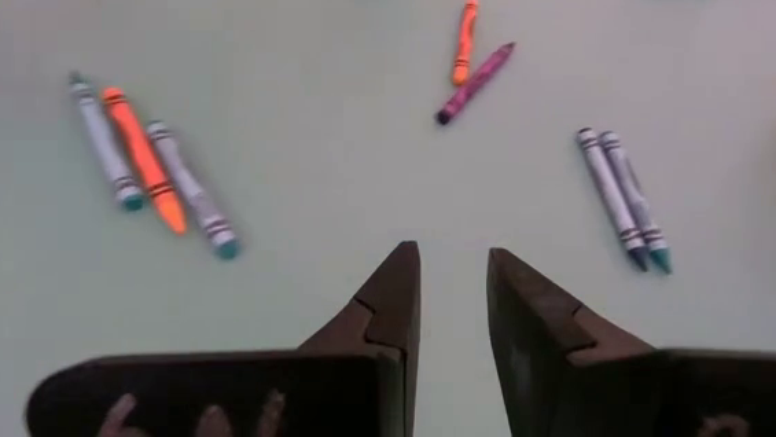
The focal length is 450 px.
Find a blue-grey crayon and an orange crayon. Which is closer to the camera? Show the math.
Blue-grey crayon: at (588, 139), depth ≈ 26.3 cm
Orange crayon: at (157, 184), depth ≈ 20.2 cm
Depths: 20.2 < 26.3
Closer to the camera: orange crayon
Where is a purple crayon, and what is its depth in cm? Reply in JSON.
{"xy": [484, 73], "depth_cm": 27.7}
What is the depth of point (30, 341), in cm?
16.8
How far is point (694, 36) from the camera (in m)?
0.347
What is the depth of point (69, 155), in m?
0.208
